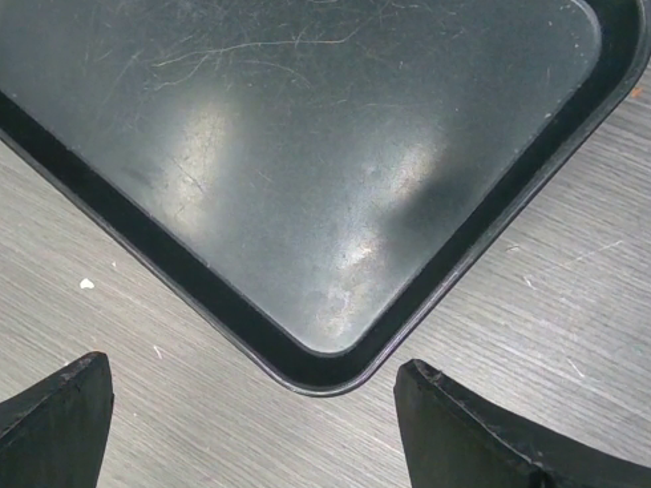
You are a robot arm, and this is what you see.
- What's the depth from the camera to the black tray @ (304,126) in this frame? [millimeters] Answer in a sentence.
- Its depth is about 300 mm.
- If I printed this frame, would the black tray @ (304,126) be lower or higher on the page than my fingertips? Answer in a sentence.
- The black tray @ (304,126) is higher in the frame.
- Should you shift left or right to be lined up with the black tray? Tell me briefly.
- Right, no doubt.
